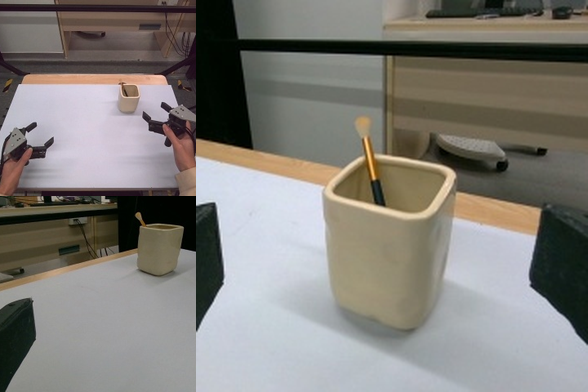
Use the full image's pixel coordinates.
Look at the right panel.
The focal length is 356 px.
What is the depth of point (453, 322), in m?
0.275
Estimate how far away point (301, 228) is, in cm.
39.9
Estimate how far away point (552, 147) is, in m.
1.270
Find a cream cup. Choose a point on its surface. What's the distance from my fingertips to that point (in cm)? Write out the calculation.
Where the fingertips would meet: at (373, 216), depth ≈ 11.2 cm
Cream cup: at (389, 240), depth ≈ 22.4 cm
Forward = object depth - fingertip depth = 22.4 - 11.2 = 11.2 cm
Right of the fingertips ≈ 1.9 cm
Down from the fingertips ≈ 2.2 cm
Distance = √(forward² + right² + down²) = √(11.2² + 1.9² + 2.2²) = 11.6 cm
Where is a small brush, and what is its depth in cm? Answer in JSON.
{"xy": [370, 163], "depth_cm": 28.0}
